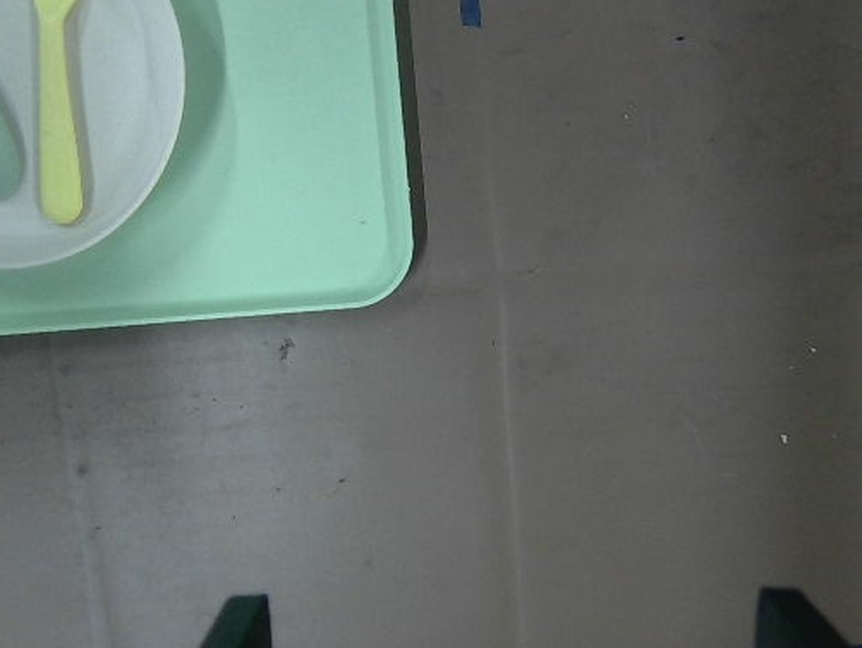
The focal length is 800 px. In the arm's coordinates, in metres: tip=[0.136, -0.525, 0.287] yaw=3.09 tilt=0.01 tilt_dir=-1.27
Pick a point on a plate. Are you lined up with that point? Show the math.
Plate: at (124, 38)
Spot straight below the gripper: (478, 382)
Offset right in the image ≈ -0.180 m
Offset up in the image ≈ 0.188 m
Image right, in the arm's axes = (cos(yaw), sin(yaw)) = (cos(3.09), sin(3.09)) = (-0.999, 0.052)
Image up, in the arm's axes = (-sin(yaw), cos(yaw)) = (-0.052, -0.999)
Move = offset right * image right + offset up * image up = -0.180 * (-0.999, 0.052) + 0.188 * (-0.052, -0.999) = (0.170, -0.197) m
Target = tip + move = (0.136, -0.525) + (0.170, -0.197) = (0.306, -0.722) m
Distance to move = sqrt(0.170^2 + (-0.197)^2) = 0.260 m
Lined up (within 0.02 m)? 0.260 >= 0.02, so no
